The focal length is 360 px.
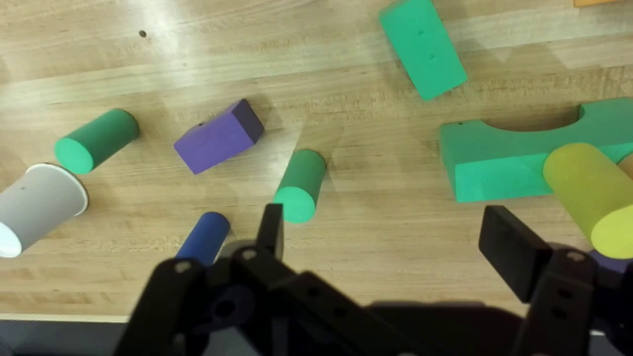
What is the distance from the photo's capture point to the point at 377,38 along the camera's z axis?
1.016ft

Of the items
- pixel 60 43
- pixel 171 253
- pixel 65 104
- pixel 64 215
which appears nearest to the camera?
pixel 60 43

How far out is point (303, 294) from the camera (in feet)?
0.290

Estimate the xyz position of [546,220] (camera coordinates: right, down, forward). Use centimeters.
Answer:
(24.0, 4.4, 38.0)

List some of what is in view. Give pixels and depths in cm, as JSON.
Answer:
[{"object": "upturned white cup", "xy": [42, 202], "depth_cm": 40.6}, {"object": "blue cylinder", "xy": [205, 238], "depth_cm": 40.3}, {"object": "small green block", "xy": [423, 49], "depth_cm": 27.4}, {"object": "yellow cylinder", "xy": [590, 198], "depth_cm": 21.0}, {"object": "purple arch", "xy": [217, 141], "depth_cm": 33.8}, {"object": "upright green cylinder", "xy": [303, 180], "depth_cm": 32.5}]

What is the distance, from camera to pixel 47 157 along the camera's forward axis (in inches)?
17.04

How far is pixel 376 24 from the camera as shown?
30.4 centimetres

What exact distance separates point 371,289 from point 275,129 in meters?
0.245

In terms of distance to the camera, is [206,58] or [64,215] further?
[64,215]

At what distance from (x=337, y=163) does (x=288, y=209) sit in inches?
3.39

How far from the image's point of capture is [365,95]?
0.337 m

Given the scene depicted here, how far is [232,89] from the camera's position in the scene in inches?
13.87

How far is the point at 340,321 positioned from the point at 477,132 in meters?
0.277

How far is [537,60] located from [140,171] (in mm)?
418

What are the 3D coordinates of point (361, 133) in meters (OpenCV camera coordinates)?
(0.044, -0.044, 0.357)

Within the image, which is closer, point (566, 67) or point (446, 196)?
point (566, 67)

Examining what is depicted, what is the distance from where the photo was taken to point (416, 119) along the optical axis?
0.342 metres

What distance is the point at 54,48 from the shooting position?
14.07 inches
